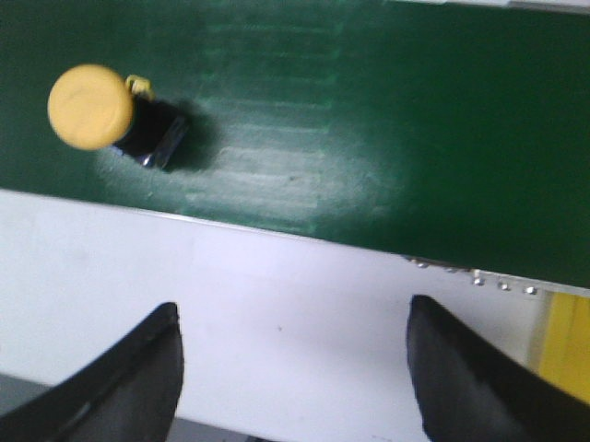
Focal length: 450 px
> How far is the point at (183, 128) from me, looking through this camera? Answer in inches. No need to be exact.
10 inches
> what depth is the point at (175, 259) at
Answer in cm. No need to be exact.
34 centimetres
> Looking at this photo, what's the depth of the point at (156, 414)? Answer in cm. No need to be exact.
9 centimetres
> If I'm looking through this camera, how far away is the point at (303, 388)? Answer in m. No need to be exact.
0.33 metres
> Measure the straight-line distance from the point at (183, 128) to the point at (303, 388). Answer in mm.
200 millimetres
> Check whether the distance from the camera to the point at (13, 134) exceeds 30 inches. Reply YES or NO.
NO
